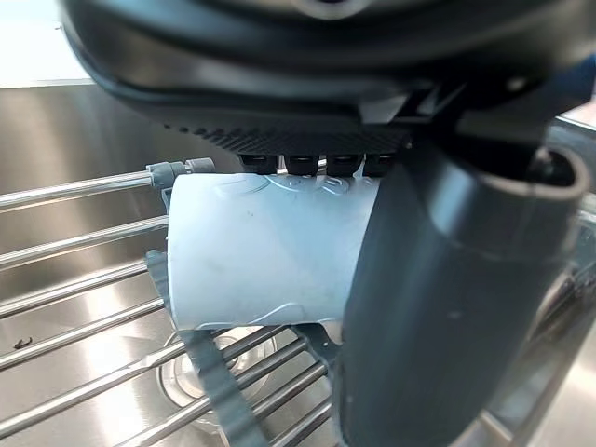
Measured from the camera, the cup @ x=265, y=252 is 8 cm away.
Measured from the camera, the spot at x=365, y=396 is 6 cm away.
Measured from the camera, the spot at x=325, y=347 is 9 cm away.
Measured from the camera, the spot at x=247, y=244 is 8 cm away.
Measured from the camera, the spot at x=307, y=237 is 8 cm away.
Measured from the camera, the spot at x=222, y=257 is 8 cm away.
